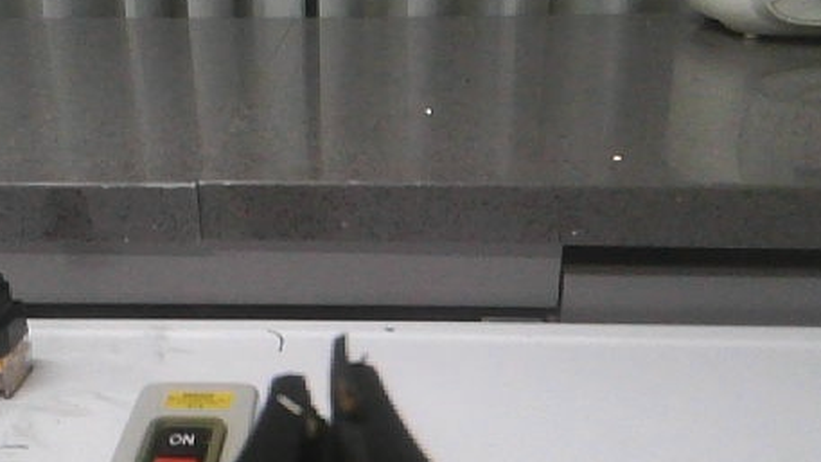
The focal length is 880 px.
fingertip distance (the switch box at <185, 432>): 0.27 m
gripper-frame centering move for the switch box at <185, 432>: 0.06 m left / 0.15 m down
